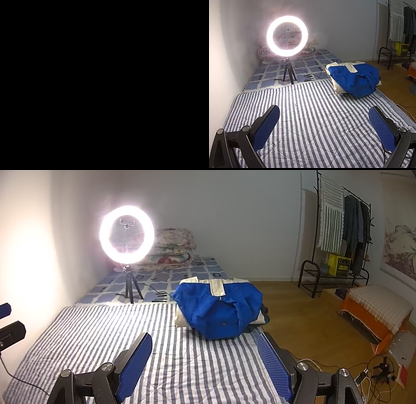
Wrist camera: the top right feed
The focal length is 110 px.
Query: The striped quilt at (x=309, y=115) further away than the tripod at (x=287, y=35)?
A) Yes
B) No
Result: B
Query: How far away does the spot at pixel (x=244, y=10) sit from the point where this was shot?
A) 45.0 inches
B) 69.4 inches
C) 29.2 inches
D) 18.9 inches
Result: C
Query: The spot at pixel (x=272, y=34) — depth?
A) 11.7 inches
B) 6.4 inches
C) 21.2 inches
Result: C
